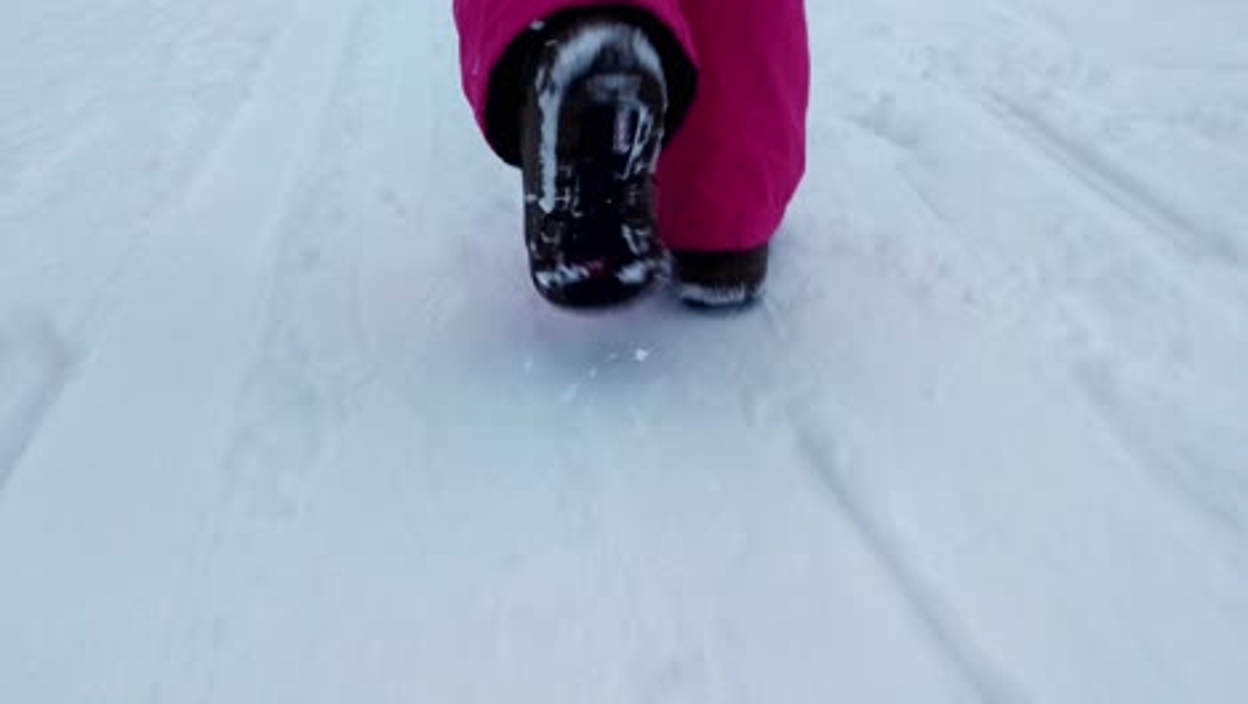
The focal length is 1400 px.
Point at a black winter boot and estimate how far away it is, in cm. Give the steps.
Position in the image: (593, 161)
Endpoints: (588, 305), (596, 14)
Size in the image = √((596 − 588)² + (305 − 14)²) = 291 px
Physical size ≈ 22.0 cm
Depth = focal length × physical size ÷ size in the image = 1400 × 22.0 ÷ 291 = 105.8 cm
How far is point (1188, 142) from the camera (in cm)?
137.7
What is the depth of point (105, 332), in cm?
119.1
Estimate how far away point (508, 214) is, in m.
1.394
